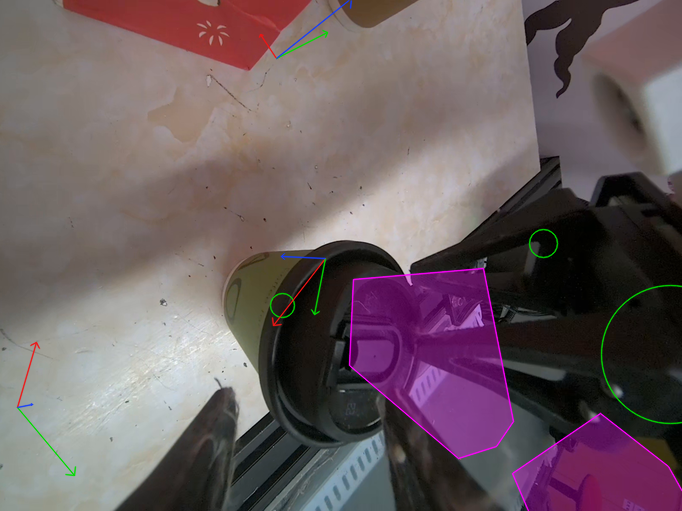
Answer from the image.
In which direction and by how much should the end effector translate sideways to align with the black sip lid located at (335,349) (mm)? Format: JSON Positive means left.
{"left_mm": -12}
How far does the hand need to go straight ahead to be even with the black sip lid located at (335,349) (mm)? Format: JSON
{"value_mm": 16}
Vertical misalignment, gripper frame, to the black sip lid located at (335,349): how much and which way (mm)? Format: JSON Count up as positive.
{"up_mm": 9}
